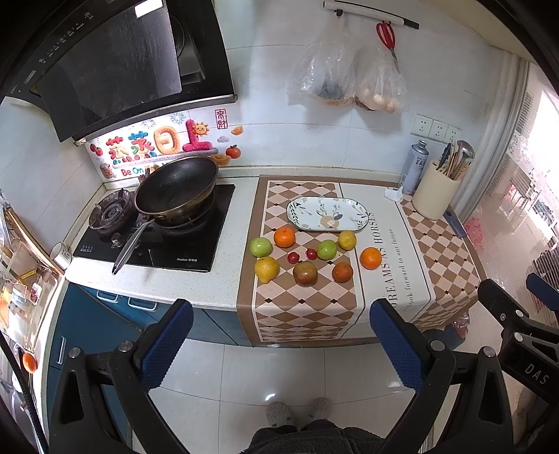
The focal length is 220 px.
- I need to know: is the lemon at (346, 240) nearer the camera than the reddish apple at (304, 273) is? Return a boolean.
- false
- If I'm looking through this camera, how far away is the oval patterned plate at (297, 210), in cm? Tell me briefly.
- Around 72.2 cm.
- How far is the checked cloth at (300, 314) from me, looking through this camera, in cm? Tell me briefly.
- Close to 52.5 cm.
- how far between the checked cloth at (300, 314) and the black wok at (174, 187)
Report lengths in cm. Tell me briefly.
- About 62.1 cm apart.
- What's nearer the camera in this picture, the yellow pear at (266, 269) or the surface at (275, 355)? Tell me briefly.
- It's the yellow pear at (266, 269).
- How far apart are the reddish apple at (304, 273) and the lemon at (346, 240) in real space, point to point, in cm? Tell me briefly.
- Estimated: 17.3 cm.
- From the camera's point of view, is the surface at (400, 324) or the black wok at (174, 187) farther away? Tell me briefly.
- The black wok at (174, 187) lies farther out.
